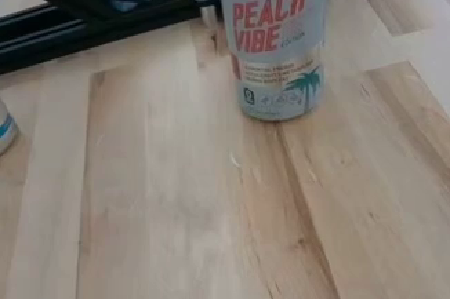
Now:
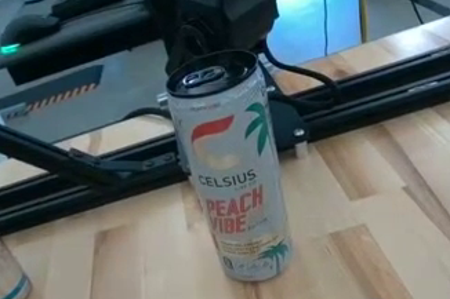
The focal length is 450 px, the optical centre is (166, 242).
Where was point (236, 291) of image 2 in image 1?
[256, 131]
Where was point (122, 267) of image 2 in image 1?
[122, 110]
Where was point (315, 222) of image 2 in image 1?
[350, 59]
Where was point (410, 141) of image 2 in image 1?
out of view
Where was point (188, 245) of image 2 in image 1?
[199, 86]
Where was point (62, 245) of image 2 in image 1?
[52, 88]
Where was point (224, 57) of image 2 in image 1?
moved
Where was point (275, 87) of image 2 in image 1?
out of view
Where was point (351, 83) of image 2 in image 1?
out of view
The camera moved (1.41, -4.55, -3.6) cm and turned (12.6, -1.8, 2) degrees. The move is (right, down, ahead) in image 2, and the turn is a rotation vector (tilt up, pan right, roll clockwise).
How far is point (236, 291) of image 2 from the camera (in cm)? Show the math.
In image 1: (256, 131)
Lens distortion: small
Corrected for the turn = (256, 131) rotated by (-12.6, 1.8, -2) degrees = (266, 229)
Parallax in y = 229 - 291 = -62 px
Pixels from centre = 229 - 242 = -13 px
Depth = (focal length × move down - pixels from centre × move ahead) / parallax = (450 × (-4.55) - (-13) × (-3.6)) / (-62) = (-2047.5 - 46.8) / (-62) = -2094.3 / (-62) = 33.8 cm
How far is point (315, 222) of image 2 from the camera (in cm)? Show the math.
In image 1: (350, 59)
Lens distortion: small
Corrected for the turn = (350, 59) rotated by (-12.6, 1.8, -2) degrees = (350, 159)
Parallax in y = 159 - 222 = -63 px
Pixels from centre = 159 - 242 = -83 px
Depth = (focal length × move down - pixels from centre × move ahead) / parallax = (450 × (-4.55) - (-83) × (-3.6)) / (-63) = (-2047.5 - 298.8) / (-63) = -2346.3 / (-63) = 37.2 cm
